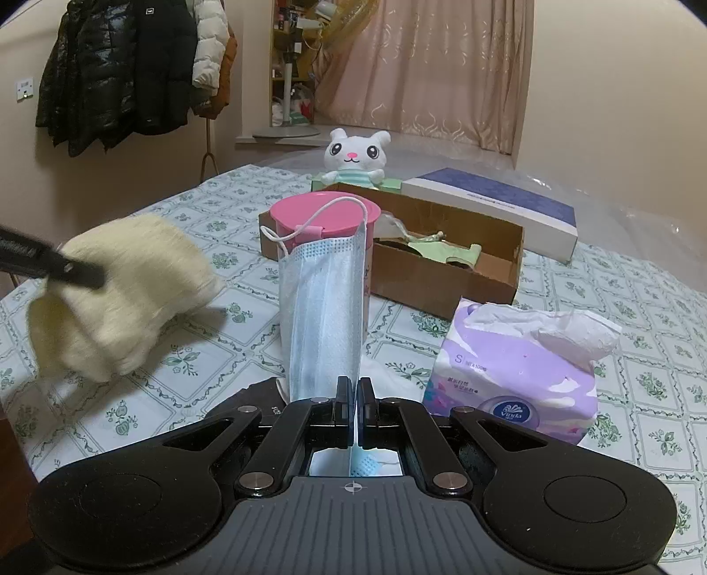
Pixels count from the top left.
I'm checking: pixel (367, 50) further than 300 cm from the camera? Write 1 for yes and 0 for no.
0

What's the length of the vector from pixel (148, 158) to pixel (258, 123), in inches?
30.3 in

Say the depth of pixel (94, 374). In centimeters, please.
21.6 cm

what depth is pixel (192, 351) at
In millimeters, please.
302 mm

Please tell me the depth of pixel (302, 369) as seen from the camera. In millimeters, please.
182 mm

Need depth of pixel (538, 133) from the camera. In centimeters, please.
107.8 cm

